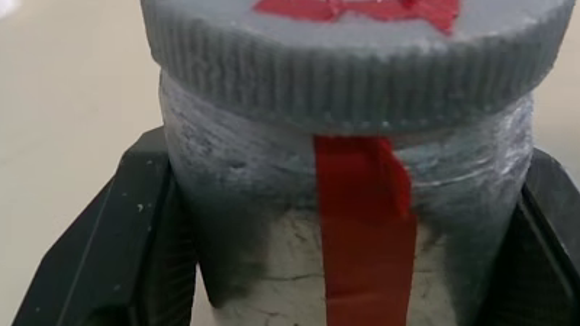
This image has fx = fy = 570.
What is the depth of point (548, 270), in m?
0.062
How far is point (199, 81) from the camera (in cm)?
5.8
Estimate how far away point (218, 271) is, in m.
0.073
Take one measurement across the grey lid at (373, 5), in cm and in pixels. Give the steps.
Actual size ≈ 4.5 cm
Endpoints: (142, 5), (572, 5)
Size in the image = 572 - 142 = 430 px
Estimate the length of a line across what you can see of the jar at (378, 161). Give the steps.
Actual size ≈ 4.2 cm
Endpoints: (171, 161), (528, 161)
Size in the image = 528 - 171 = 357 px
